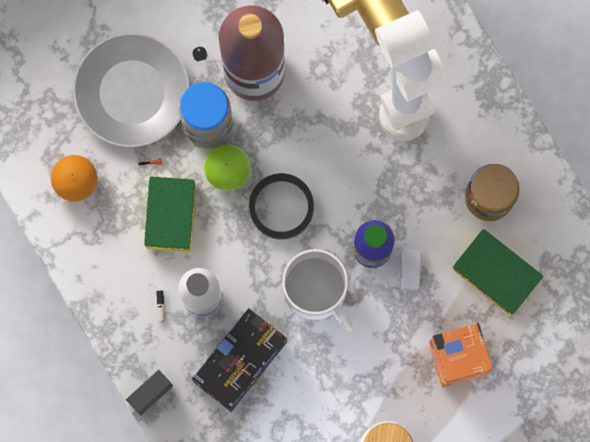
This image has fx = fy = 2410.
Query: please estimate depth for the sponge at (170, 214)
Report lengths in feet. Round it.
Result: About 11 feet.
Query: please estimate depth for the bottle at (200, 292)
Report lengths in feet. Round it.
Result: About 11 feet.
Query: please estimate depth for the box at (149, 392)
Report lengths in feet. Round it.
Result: About 11 feet.
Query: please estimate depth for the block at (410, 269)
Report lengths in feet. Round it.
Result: About 11 feet.
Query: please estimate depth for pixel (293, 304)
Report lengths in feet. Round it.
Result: About 11 feet.
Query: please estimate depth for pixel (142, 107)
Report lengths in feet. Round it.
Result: About 11 feet.
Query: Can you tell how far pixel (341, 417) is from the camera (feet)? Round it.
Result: About 11 feet.
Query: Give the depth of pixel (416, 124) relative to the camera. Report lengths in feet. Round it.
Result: About 11 feet.
